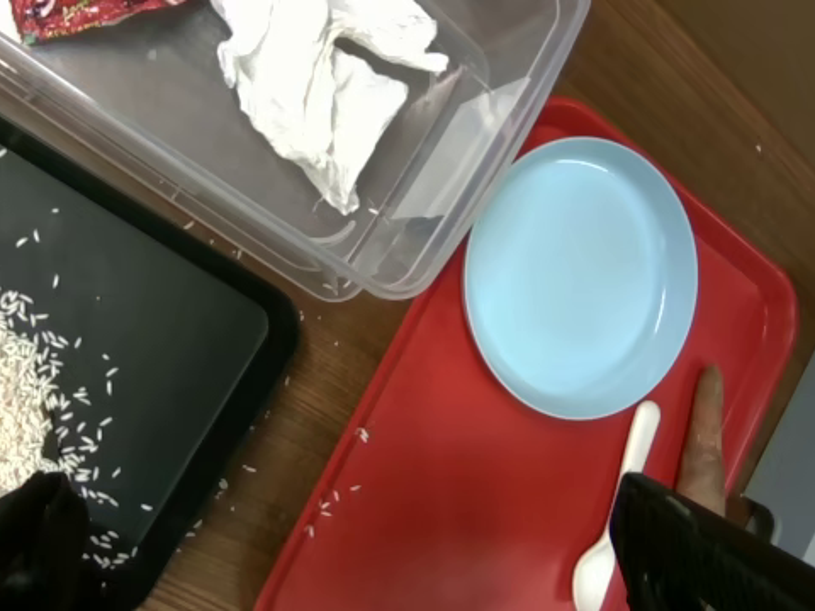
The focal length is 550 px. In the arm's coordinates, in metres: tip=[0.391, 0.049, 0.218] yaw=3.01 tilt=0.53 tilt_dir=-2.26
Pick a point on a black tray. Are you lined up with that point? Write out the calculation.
Black tray: pixel (197, 341)
Spot straight below the gripper: (229, 359)
Offset right in the image ≈ -0.017 m
Offset up in the image ≈ 0.010 m
Image right, in the arm's axes = (cos(yaw), sin(yaw)) = (cos(3.01), sin(3.01)) = (-0.991, 0.131)
Image up, in the arm's axes = (-sin(yaw), cos(yaw)) = (-0.131, -0.991)
Move = offset right × image right + offset up × image up = -0.017 × (-0.991, 0.131) + 0.010 × (-0.131, -0.991) = (0.016, -0.012) m
New position = tip + move = (0.391, 0.049) + (0.016, -0.012) = (0.407, 0.037) m
Distance to move = √(0.016² + (-0.012)²) = 0.02000 m
Lined up (within 0.02 m)? 0.02000 ≥ 0.02, so no
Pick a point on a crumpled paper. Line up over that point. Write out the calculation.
Crumpled paper: pixel (323, 77)
Spot straight below the gripper: (229, 359)
Offset right in the image ≈ 0.044 m
Offset up in the image ≈ 0.151 m
Image right, in the arm's axes = (cos(yaw), sin(yaw)) = (cos(3.01), sin(3.01)) = (-0.991, 0.131)
Image up, in the arm's axes = (-sin(yaw), cos(yaw)) = (-0.131, -0.991)
Move = offset right × image right + offset up × image up = 0.044 × (-0.991, 0.131) + 0.151 × (-0.131, -0.991) = (-0.063, -0.144) m
New position = tip + move = (0.391, 0.049) + (-0.063, -0.144) = (0.328, -0.095) m
Distance to move = √((-0.063)² + (-0.144)²) = 0.157 m
Lined up to begin with (within 0.02 m)? 0.157 ≥ 0.02, so no
